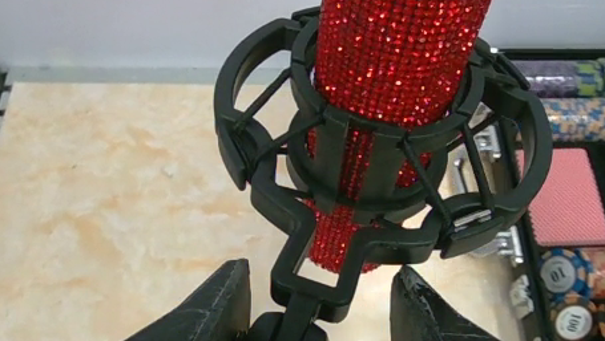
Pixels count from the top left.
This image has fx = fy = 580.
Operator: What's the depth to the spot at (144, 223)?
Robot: I'd estimate 48.4 centimeters.
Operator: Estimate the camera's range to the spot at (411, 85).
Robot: Somewhere near 12.9 centimeters.
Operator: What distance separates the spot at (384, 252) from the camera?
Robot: About 13.7 centimeters.
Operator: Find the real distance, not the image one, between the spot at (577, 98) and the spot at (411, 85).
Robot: It's about 44.6 centimeters.
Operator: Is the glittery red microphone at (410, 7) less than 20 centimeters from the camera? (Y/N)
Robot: Y
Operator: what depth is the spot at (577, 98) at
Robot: Around 51.3 centimeters.
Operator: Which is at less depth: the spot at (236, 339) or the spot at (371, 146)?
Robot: The spot at (236, 339) is closer to the camera.
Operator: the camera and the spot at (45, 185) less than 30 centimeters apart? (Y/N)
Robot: N
